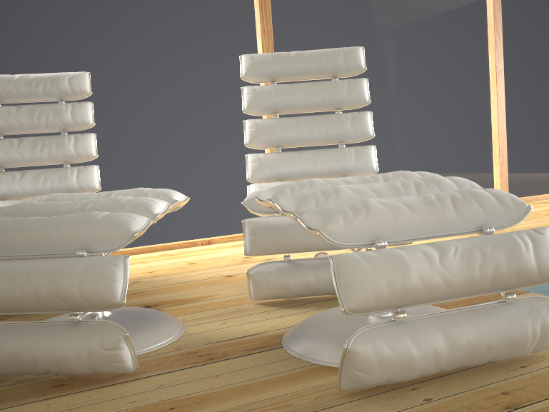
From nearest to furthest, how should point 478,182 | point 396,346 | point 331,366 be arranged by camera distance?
point 396,346, point 331,366, point 478,182

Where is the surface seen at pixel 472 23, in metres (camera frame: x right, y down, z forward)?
(1.44, -1.32, 4.57)

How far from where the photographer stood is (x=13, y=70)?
3.29 meters

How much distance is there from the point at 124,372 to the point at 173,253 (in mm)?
2027

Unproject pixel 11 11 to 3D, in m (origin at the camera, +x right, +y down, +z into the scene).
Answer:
(-1.35, -1.00, 3.28)

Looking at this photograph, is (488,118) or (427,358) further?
(488,118)

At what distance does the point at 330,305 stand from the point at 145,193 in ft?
2.31

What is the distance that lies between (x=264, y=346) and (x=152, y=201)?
507 millimetres

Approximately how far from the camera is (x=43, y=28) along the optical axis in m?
3.35

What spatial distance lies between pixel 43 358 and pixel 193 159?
2.31 meters

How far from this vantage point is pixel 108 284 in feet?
4.82

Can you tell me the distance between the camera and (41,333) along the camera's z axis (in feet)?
4.99

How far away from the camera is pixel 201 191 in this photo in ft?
12.3

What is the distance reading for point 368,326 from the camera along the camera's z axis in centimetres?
131

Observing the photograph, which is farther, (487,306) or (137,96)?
(137,96)

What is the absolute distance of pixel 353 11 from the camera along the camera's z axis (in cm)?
414

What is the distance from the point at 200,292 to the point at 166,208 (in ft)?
2.40

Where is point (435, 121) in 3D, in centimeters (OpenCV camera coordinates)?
(114, -60, 446)

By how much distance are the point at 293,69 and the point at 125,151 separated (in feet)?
3.98

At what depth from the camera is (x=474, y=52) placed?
180 inches

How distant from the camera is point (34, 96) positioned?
298 cm

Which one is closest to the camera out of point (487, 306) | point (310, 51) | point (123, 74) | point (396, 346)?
point (396, 346)

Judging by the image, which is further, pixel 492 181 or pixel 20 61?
pixel 492 181
